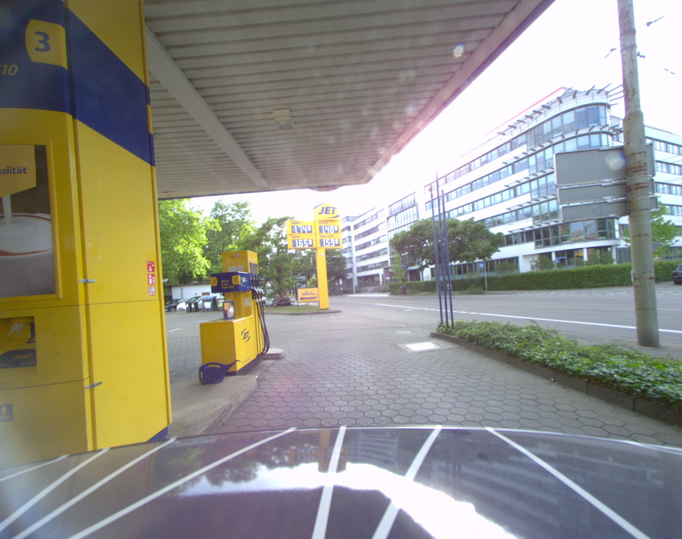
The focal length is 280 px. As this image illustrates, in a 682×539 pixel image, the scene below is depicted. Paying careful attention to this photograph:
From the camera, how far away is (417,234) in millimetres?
34113

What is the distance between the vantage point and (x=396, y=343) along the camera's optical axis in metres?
8.38

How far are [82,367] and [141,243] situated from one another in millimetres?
1149

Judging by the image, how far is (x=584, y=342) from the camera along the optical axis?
23.8 feet

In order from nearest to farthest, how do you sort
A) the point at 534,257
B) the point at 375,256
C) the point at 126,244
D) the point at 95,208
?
the point at 95,208 → the point at 126,244 → the point at 534,257 → the point at 375,256

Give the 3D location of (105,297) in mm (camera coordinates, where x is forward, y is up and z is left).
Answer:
(2197, -218, 1806)

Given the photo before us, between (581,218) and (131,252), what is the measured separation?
8132 millimetres

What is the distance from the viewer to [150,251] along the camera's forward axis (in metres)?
2.76

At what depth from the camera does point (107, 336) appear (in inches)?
85.9

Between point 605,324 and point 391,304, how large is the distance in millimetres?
15409

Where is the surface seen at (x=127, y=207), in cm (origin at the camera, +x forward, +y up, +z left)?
(254, 54, 186)

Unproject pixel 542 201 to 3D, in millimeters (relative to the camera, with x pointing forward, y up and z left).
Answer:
(34403, 8106, -24413)

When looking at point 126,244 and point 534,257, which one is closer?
point 126,244

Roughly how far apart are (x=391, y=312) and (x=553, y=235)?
27.2 metres

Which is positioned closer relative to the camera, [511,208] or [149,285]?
[149,285]

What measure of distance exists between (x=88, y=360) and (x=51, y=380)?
0.76ft

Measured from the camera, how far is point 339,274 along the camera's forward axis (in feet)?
213

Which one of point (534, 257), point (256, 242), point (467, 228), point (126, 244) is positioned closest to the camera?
point (126, 244)

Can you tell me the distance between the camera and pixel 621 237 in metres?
29.2

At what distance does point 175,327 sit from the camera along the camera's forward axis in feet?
54.7

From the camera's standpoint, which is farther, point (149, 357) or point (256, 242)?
point (256, 242)

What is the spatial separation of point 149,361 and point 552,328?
459 inches

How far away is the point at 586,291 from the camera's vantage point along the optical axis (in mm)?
22839
